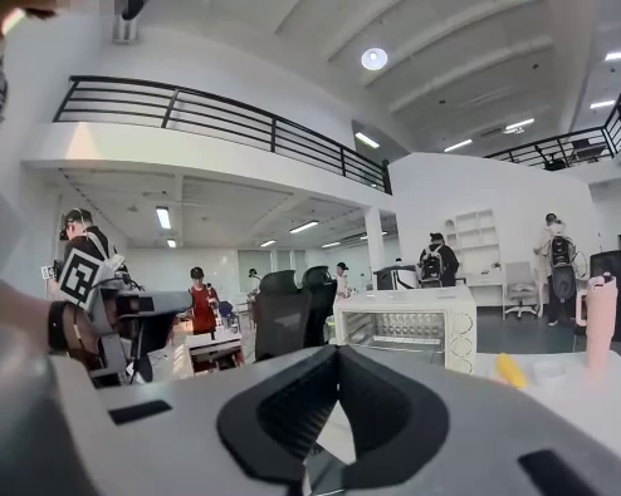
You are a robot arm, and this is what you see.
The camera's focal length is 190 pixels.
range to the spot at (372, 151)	477.3 cm.
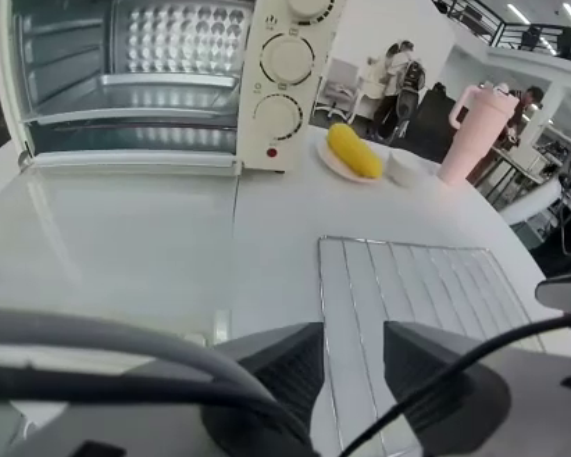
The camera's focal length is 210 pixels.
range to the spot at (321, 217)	25.8 cm.
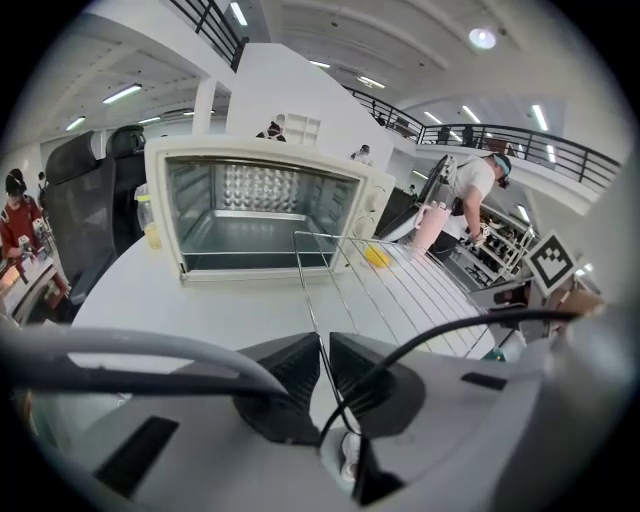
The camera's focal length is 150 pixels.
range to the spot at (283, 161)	19.3 cm.
